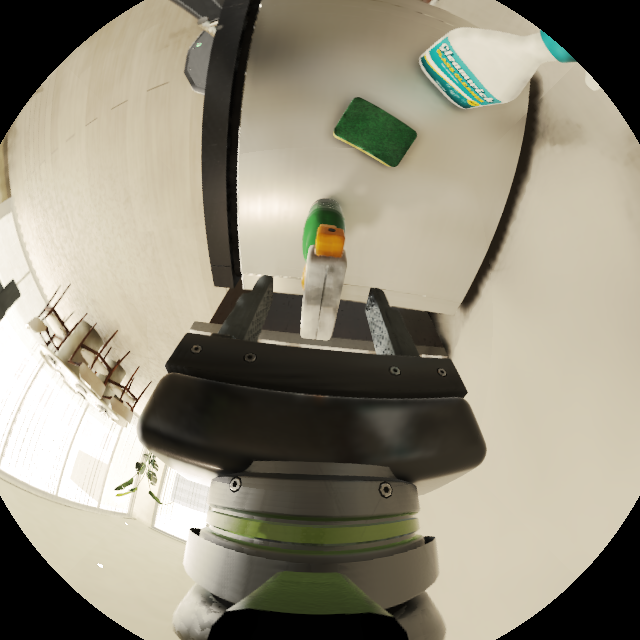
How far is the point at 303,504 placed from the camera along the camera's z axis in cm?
3.0

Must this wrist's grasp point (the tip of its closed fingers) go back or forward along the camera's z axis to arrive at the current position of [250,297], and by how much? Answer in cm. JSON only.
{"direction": "back", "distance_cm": 3.7}

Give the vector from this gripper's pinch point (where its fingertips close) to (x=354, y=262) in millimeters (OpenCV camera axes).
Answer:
(58, -77, 199)

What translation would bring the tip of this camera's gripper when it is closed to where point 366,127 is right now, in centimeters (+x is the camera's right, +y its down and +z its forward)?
(5.7, -21.8, 3.2)

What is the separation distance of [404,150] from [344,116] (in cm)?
8.8

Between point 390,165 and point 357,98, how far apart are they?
0.10m

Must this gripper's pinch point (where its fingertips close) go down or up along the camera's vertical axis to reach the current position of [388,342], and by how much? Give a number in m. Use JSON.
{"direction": "down", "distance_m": 0.032}

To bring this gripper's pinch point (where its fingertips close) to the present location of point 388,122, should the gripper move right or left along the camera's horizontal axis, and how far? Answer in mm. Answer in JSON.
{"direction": "right", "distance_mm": 85}

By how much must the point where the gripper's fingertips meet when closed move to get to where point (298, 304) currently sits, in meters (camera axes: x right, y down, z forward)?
(-0.055, -0.019, 0.393)

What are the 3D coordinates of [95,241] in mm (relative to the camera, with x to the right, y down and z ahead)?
(-1960, -685, 1107)

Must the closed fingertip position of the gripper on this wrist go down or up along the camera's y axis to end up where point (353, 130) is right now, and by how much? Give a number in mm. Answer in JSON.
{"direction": "up", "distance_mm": 214}

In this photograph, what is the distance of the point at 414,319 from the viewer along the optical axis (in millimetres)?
568

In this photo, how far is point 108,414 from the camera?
2099 millimetres

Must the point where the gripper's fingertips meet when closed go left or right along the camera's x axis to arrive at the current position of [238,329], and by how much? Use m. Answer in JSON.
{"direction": "left", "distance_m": 0.040}

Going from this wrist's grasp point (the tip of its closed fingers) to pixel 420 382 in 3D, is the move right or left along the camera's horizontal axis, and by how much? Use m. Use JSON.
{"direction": "right", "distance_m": 0.035}

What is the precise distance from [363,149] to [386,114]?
6.1 centimetres

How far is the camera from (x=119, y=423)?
7.746 feet

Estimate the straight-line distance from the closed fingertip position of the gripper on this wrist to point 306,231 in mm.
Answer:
109

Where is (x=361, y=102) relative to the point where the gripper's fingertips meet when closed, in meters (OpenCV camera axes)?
(0.050, -0.245, 0.008)

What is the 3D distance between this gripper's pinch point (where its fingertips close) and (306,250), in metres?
0.08
